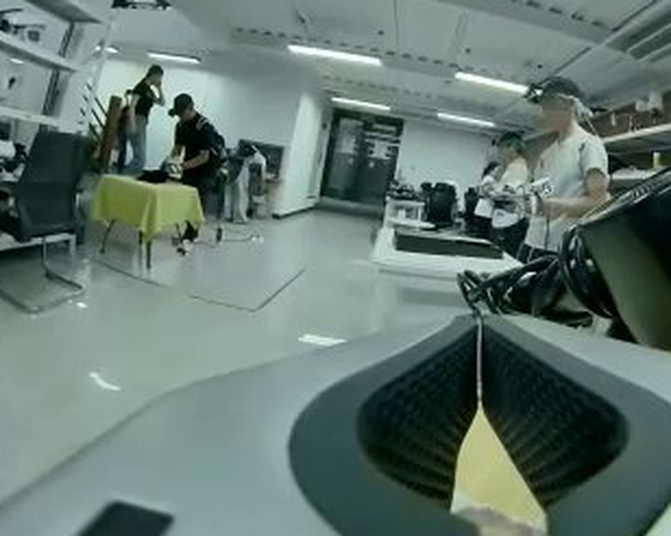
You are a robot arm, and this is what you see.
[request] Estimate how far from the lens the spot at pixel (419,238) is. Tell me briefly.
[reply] The depth is 1.33 metres.
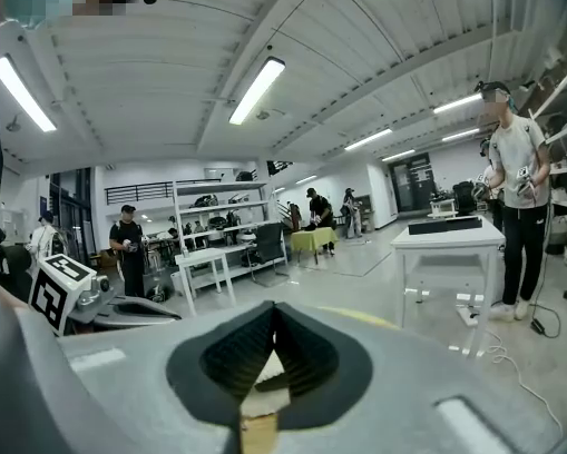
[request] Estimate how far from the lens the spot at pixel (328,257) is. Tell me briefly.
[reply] The depth is 3.77 metres.
